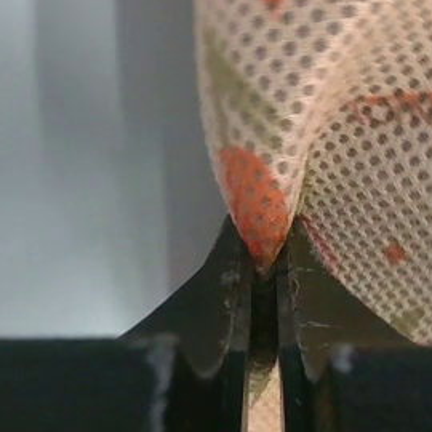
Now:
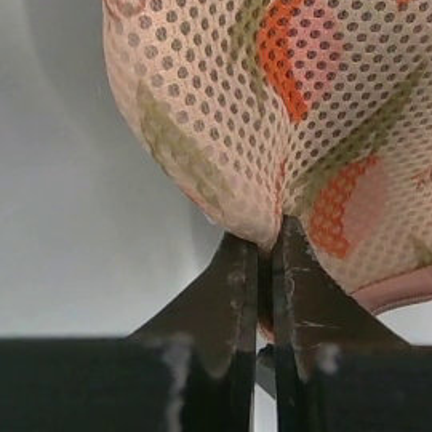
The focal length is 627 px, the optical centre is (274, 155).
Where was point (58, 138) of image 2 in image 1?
[124, 163]
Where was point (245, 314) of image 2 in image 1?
on the gripper
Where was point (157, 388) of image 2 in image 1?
on the gripper
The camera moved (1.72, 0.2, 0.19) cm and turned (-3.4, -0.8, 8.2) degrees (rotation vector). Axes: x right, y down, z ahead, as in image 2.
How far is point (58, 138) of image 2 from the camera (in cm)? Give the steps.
Match in image 1: (124, 163)
Lens distortion: small
Without the rotation = (124, 163) rotated by (3.4, 0.8, -8.2) degrees = (133, 147)
Parallax in x = 133 - 58 = 75 px
Pixels from centre = 133 - 274 = -141 px
Depth = (focal length * move right - pixels from centre * move ahead) / parallax = (627 * 1.72 - (-141) * 0.19) / 75 = (1078.44 - (-26.79)) / 75 = 1105.23 / 75 = 14.7 cm
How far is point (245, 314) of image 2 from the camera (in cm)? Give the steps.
Match in image 1: it moves with the camera, so can't triangulate
Depth: about 8.9 cm
